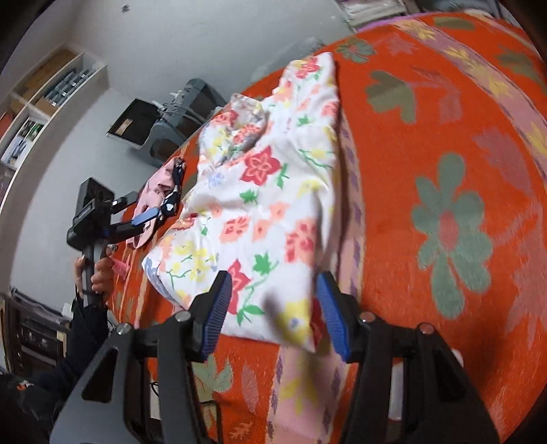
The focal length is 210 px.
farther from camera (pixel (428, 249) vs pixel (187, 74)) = pixel (187, 74)
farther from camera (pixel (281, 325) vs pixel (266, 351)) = pixel (266, 351)
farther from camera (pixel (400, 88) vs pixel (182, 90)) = pixel (182, 90)
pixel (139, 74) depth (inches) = 38
